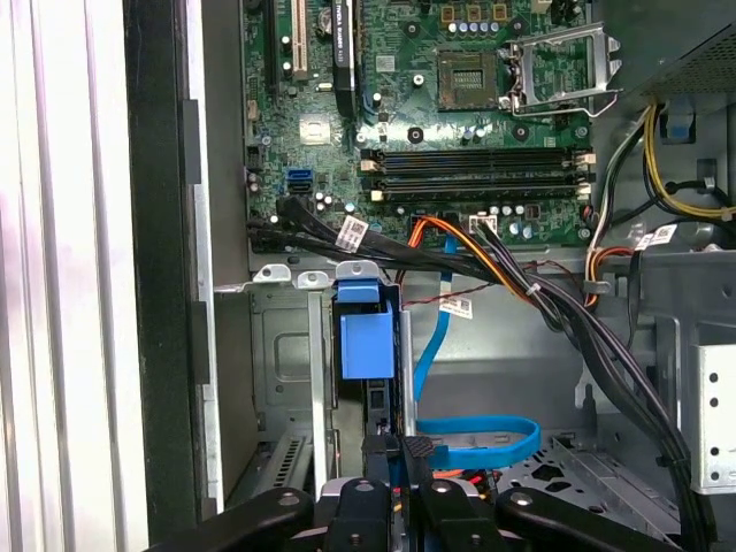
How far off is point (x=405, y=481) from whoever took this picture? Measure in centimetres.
~13.7 cm

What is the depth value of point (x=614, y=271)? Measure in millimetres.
~297 mm

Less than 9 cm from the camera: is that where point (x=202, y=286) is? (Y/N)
N

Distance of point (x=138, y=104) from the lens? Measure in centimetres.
~16.6 cm

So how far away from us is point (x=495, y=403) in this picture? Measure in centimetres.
~34.7 cm

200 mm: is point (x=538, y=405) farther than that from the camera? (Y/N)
Y

